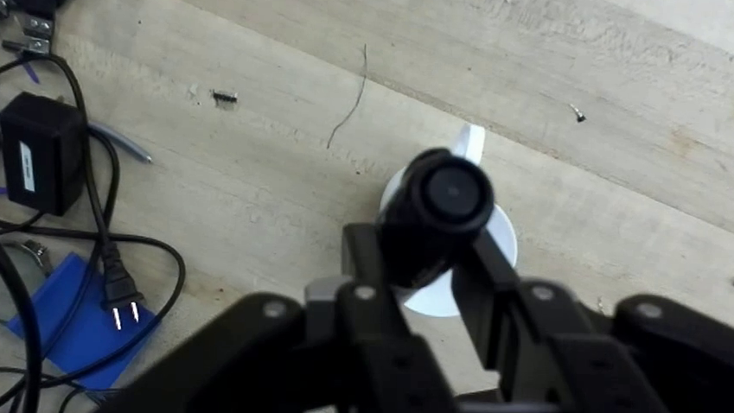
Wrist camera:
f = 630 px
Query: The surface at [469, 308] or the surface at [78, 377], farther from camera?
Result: the surface at [78, 377]
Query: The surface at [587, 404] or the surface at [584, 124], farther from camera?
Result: the surface at [584, 124]
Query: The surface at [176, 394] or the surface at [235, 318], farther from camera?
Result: the surface at [235, 318]
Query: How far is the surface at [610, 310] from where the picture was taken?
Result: 0.430 metres
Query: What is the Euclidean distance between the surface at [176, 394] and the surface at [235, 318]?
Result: 0.023 metres
